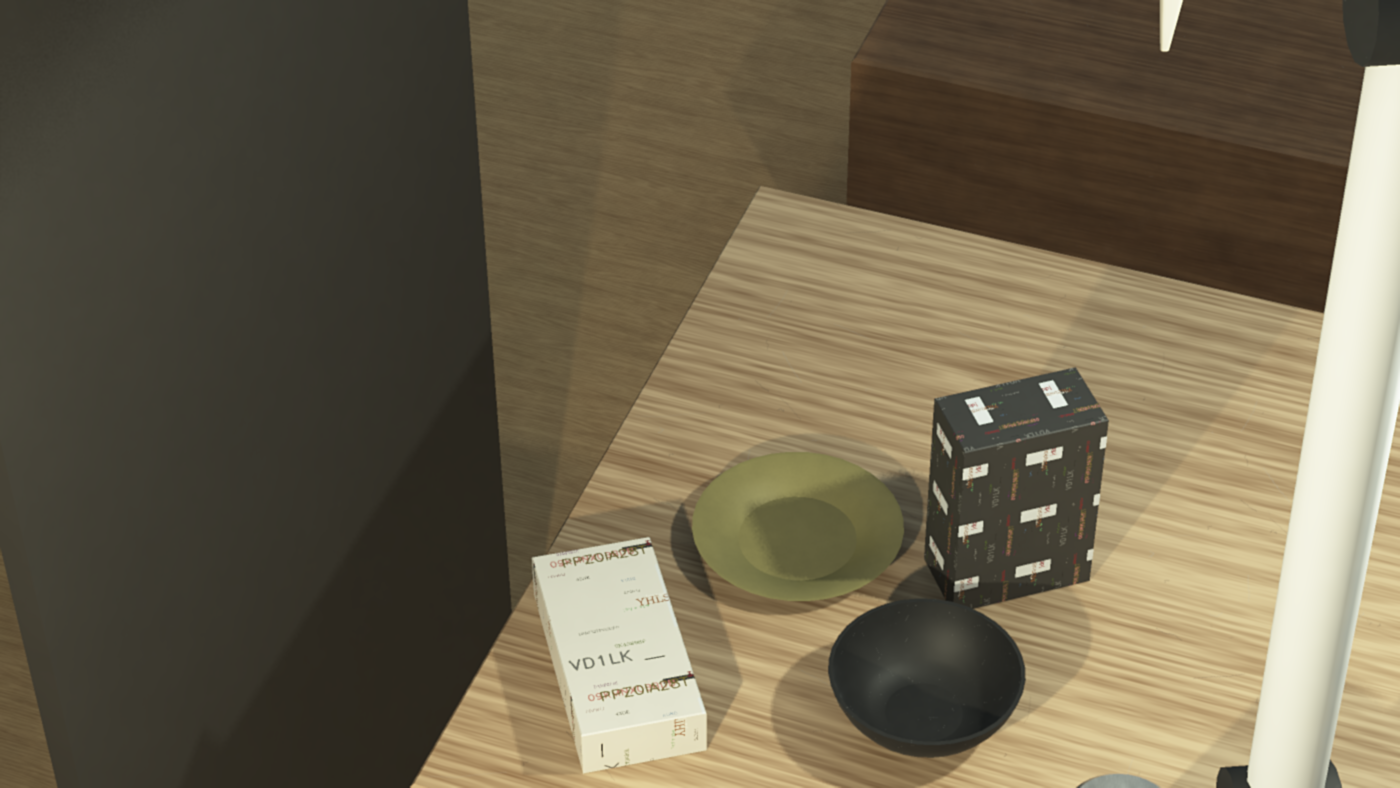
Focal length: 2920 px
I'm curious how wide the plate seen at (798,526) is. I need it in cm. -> 15
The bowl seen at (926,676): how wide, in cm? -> 13
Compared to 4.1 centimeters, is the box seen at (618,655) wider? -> Yep.
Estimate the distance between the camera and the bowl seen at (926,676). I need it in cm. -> 202
